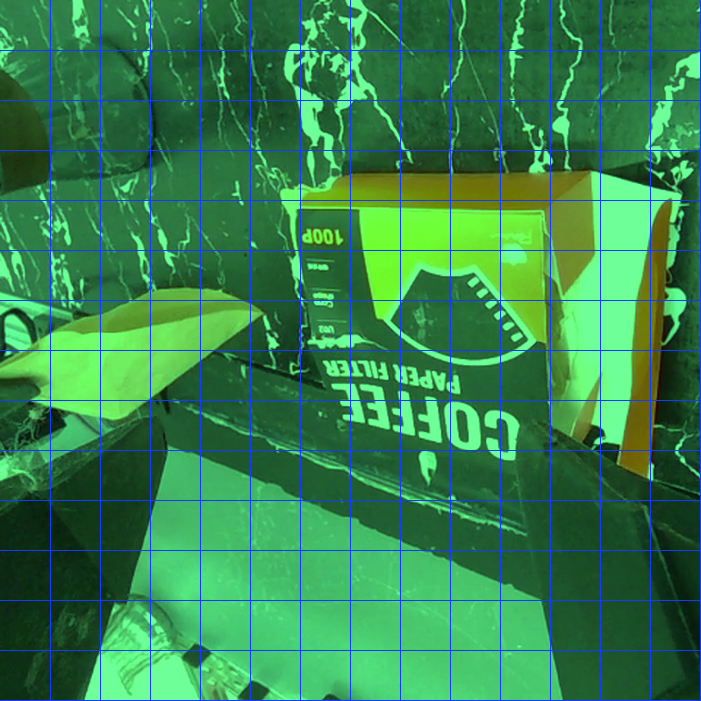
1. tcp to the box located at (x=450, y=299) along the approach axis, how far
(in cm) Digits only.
11.8
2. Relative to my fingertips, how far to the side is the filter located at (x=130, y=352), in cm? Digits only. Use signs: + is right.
-10.6
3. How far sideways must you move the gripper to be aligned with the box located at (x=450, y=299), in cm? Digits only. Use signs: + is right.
4.6
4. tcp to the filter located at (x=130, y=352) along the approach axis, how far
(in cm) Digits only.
11.8
